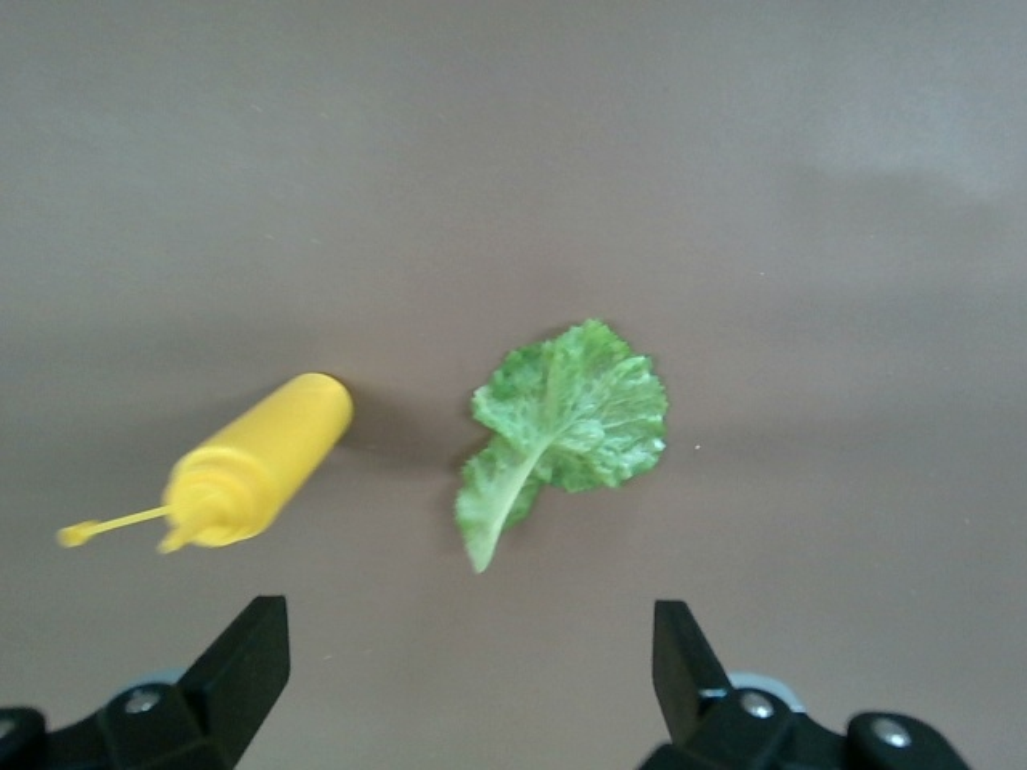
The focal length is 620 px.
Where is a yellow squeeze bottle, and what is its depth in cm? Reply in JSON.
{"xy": [259, 462], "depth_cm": 28.6}
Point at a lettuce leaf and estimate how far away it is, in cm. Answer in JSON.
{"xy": [560, 427], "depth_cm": 39.5}
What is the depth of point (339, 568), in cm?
45.1
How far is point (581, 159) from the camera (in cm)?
37.2
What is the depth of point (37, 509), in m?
0.442
